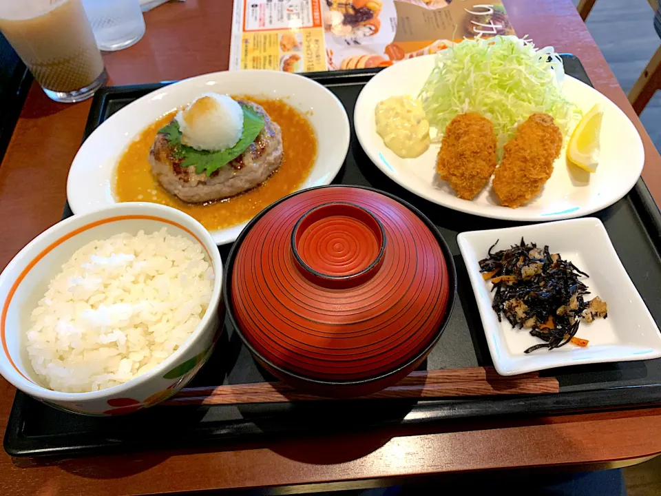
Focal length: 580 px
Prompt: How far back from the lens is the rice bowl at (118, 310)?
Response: 0.293 meters

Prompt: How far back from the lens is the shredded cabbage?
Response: 0.444 meters

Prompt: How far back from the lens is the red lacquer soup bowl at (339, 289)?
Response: 0.264 meters

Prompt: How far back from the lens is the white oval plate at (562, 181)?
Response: 0.406 meters

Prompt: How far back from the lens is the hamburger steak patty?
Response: 0.409 meters

